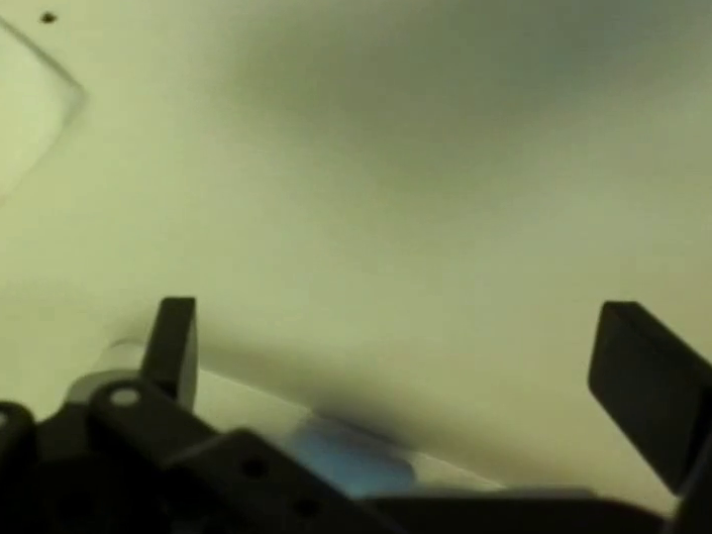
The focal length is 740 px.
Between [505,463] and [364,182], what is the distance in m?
0.187

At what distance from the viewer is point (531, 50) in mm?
286

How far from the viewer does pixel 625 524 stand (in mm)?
97

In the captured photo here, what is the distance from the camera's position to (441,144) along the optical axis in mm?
300

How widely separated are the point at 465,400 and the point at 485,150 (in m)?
0.133

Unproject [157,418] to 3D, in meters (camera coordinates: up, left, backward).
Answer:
(-0.023, 0.030, -0.108)

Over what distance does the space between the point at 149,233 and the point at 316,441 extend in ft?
0.460

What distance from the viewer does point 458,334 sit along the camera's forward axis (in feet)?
1.163

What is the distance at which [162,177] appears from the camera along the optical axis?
0.285 meters

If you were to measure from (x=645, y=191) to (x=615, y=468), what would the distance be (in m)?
0.166

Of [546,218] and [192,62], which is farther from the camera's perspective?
[546,218]

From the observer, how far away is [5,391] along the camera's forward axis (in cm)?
32.7

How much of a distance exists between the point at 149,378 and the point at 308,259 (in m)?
0.198

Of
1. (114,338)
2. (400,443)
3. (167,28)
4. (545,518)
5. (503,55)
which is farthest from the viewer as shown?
(400,443)

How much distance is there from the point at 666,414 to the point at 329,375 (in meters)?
0.227

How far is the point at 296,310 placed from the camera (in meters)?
0.333

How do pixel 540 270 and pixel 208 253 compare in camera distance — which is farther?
pixel 540 270

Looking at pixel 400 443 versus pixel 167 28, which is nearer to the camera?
pixel 167 28

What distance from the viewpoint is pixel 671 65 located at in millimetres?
299

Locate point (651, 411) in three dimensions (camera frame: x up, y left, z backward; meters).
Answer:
(-0.027, -0.054, -0.146)

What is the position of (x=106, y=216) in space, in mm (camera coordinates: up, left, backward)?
(20, 101, -290)

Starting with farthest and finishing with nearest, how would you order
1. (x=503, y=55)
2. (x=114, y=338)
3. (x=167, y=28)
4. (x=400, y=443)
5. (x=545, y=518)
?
(x=400, y=443) > (x=114, y=338) > (x=503, y=55) > (x=167, y=28) > (x=545, y=518)

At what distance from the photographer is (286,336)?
13.38 inches
